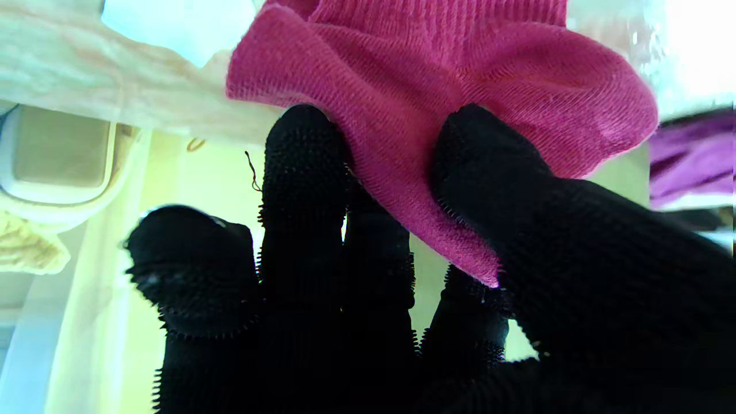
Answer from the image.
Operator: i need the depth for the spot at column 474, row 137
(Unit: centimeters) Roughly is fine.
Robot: Looks like 8 centimeters.
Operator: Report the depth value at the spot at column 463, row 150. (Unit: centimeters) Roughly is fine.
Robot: It's roughly 8 centimeters from the lens.
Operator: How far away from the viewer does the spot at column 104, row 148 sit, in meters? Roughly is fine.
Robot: About 0.40 meters from the camera.
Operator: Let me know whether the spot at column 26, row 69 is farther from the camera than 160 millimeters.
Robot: yep
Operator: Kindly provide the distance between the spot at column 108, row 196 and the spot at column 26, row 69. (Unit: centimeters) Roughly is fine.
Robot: Roughly 17 centimeters in a straight line.
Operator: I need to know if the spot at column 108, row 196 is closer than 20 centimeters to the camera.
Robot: nope
